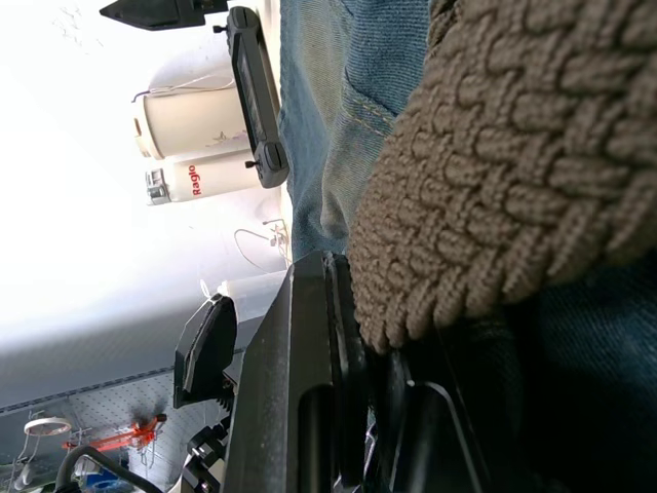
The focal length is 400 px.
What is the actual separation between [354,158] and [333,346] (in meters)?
0.090

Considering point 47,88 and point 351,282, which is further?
point 47,88

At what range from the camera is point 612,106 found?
0.149 feet

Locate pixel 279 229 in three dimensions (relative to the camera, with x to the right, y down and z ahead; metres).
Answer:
(-0.106, -0.031, 0.875)

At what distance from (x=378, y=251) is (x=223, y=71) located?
61.3 centimetres

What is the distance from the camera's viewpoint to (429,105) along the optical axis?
60 millimetres

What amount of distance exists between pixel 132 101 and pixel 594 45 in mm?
636

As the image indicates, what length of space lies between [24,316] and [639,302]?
109.3 cm

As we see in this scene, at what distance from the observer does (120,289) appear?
886 mm

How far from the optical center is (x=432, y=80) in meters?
0.060

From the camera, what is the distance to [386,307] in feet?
0.198

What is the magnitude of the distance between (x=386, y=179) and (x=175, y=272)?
90.0cm

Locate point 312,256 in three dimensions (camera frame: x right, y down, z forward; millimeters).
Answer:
(-3, 2, 80)

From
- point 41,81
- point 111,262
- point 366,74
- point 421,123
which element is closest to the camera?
point 421,123

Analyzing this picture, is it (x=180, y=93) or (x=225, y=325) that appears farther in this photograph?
(x=180, y=93)

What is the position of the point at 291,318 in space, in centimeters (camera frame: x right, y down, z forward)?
(-0.6, 1.2, 6.3)

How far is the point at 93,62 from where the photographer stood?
1.851ft

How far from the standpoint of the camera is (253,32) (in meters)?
0.486

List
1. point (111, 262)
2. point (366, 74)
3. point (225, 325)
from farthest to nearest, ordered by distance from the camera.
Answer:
point (111, 262) > point (225, 325) > point (366, 74)

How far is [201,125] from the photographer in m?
0.577

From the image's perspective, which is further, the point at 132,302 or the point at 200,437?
the point at 132,302

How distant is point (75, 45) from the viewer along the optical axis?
0.547m

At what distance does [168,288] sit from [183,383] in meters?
0.779
